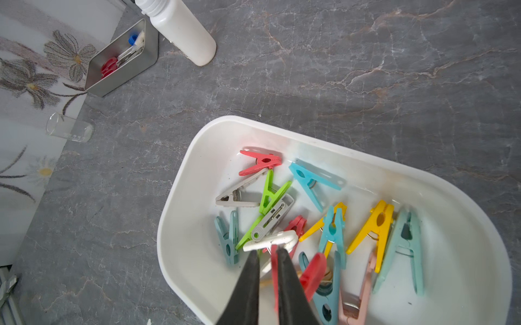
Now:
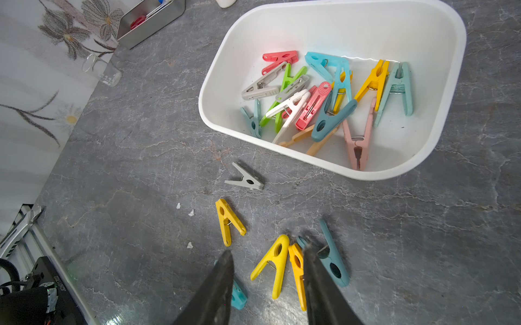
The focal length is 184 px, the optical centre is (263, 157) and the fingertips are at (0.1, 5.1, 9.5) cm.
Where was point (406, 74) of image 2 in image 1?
[416, 236]
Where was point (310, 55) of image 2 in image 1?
[295, 168]
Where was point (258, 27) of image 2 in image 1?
[231, 131]
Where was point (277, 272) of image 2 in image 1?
out of view
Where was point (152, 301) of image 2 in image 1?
out of view
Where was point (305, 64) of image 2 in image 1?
[290, 173]
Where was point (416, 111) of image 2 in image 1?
[428, 289]
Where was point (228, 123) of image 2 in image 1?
[200, 237]
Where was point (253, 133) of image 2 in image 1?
[228, 260]
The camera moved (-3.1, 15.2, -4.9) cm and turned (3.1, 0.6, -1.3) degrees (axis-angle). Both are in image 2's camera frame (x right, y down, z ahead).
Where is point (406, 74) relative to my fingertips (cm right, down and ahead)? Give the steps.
Same point in image 1: (416, 236)
Lens distortion: small
Without the rotation = (416, 236) rotated by (-3.1, -0.6, 1.3) degrees = (415, 251)
Parallax in y = 251 - 74 = 177 px
Pixels from centre = 251 - 157 = 94 px
Depth = (focal length * move down - pixels from centre * move ahead) / parallax = (184 * 15.2 - 94 * (-4.9)) / 177 = (2796.8 - (-460.6)) / 177 = 3257.4 / 177 = 18.4 cm
Right of the camera: about 14.3 cm
Down from the camera: about -7.8 cm
Offset = (right, down, depth) - fingertips = (14.3, -7.8, 18.4) - (0.1, 5.1, 9.5) = (14.2, -12.9, 8.9) cm
Between the fingers? no
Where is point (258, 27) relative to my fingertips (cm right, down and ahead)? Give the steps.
Same point in image 1: (231, 131)
Lens distortion: small
Without the rotation = (231, 131) rotated by (-3.1, -0.6, 1.3) degrees = (230, 140)
Parallax in y = 140 - 27 = 113 px
Pixels from centre = 140 - 157 = -17 px
Depth = (focal length * move down - pixels from centre * move ahead) / parallax = (184 * 15.2 - (-17) * (-4.9)) / 113 = (2796.8 - 83.3) / 113 = 2713.5 / 113 = 24.0 cm
Right of the camera: about -0.8 cm
Down from the camera: about -15.8 cm
Offset = (right, down, depth) - fingertips = (-0.8, -15.8, 24.0) - (0.1, 5.1, 9.5) = (-0.9, -20.9, 14.5) cm
Between the fingers? no
